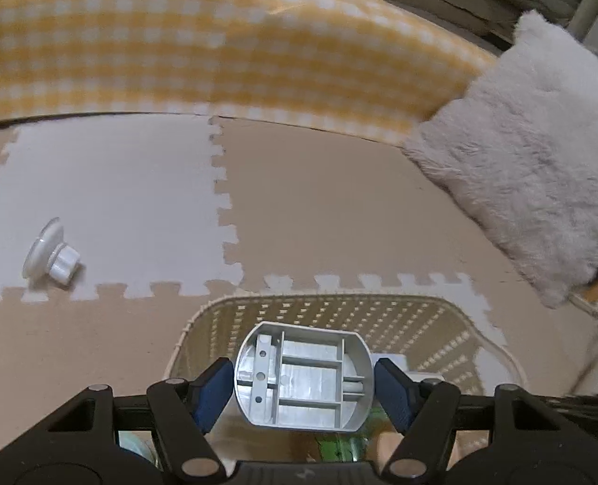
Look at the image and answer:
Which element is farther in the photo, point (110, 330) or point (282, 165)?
point (282, 165)

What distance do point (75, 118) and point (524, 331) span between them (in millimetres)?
659

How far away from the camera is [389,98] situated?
0.507m

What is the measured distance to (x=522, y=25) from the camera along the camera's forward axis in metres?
0.418

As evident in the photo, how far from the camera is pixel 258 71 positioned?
1.390ft

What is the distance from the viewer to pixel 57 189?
0.305m

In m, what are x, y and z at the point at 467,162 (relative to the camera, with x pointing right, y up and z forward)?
(0.247, 0.124, 0.469)

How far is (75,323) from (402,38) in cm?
49.4

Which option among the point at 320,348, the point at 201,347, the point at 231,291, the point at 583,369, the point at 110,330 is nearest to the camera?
the point at 320,348

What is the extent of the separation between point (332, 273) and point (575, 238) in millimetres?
357

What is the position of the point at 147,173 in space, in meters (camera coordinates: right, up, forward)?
(-0.166, 0.079, 0.356)

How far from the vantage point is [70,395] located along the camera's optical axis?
0.188 metres

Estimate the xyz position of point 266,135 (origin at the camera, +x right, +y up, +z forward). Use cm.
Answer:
(-4.5, 14.9, 47.0)

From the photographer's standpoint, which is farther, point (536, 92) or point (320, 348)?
point (536, 92)

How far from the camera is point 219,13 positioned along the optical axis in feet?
1.109

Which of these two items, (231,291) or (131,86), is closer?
(231,291)

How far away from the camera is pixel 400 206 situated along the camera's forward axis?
1.481ft

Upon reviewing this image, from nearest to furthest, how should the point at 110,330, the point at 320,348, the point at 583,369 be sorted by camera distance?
the point at 320,348, the point at 110,330, the point at 583,369

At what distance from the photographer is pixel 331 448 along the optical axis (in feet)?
0.654

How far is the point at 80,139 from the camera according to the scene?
14.38 inches

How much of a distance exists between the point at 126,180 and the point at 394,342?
307 millimetres

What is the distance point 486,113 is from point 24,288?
597 mm

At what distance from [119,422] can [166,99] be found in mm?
447
